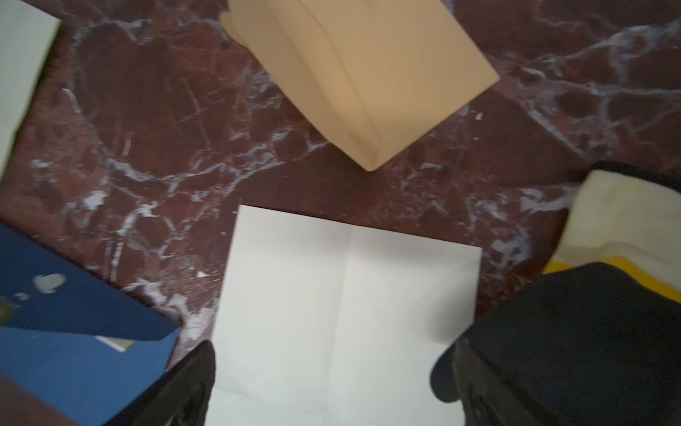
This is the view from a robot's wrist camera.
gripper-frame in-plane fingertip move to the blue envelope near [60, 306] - 20.6 cm to the left, then 5.1 cm down.
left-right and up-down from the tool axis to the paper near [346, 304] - 0.9 cm to the right, then 4.8 cm down.
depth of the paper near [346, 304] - 17.9 cm.
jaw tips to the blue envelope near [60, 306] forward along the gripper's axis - 6.8 cm.
